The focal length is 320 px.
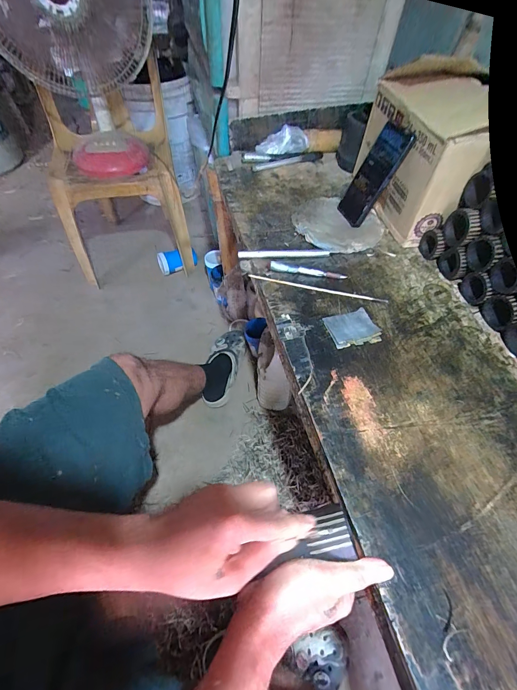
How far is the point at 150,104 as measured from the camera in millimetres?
1194

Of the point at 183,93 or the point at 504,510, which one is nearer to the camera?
the point at 504,510

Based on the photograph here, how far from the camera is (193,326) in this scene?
1165 mm

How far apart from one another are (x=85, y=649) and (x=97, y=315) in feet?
3.503

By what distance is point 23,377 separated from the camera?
102.7 centimetres

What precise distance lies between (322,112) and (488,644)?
95.2 centimetres

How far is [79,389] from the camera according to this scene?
480 millimetres

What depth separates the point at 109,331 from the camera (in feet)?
3.798

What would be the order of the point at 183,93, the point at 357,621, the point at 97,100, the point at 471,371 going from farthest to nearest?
1. the point at 183,93
2. the point at 97,100
3. the point at 357,621
4. the point at 471,371

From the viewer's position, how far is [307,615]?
0.257 m

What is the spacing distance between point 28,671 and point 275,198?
29.83 inches

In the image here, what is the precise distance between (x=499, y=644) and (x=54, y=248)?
1.689m

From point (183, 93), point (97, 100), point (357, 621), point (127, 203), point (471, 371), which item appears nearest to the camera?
point (471, 371)

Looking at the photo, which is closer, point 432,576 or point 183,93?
point 432,576

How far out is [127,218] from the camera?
5.074 ft

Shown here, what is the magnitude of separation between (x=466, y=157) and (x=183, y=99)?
1.217m

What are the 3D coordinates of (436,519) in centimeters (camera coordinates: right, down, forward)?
(18.2, 17.9, 32.4)

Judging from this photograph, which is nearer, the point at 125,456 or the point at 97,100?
the point at 125,456

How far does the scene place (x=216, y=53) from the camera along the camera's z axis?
0.722 meters

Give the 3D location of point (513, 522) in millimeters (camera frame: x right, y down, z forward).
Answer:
(261, 182, 324)

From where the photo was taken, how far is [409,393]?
0.409 m

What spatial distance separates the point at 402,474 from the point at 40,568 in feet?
1.129

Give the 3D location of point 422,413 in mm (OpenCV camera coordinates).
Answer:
(204, 85, 394)
